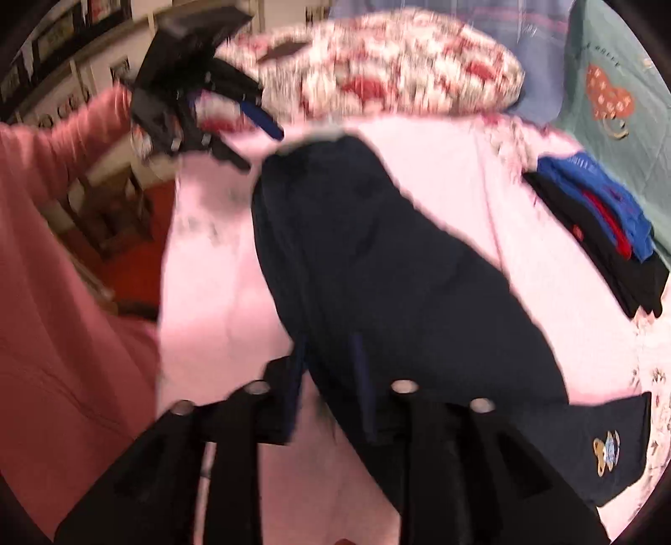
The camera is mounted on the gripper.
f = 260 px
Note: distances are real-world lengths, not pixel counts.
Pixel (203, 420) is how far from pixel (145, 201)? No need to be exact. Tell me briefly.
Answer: I get 184 cm.
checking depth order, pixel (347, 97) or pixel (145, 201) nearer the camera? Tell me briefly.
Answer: Pixel (347, 97) is closer.
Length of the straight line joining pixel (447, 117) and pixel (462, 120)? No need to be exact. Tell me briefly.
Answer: It comes to 3 cm.
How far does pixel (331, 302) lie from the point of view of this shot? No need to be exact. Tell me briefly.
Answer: Somewhere near 18 cm.
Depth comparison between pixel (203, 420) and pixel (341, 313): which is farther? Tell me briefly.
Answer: Pixel (341, 313), I'd say.
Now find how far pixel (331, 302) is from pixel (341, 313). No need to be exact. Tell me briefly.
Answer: Estimated: 1 cm.
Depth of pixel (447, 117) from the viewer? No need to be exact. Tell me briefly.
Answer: Pixel (447, 117) sits about 43 cm away.
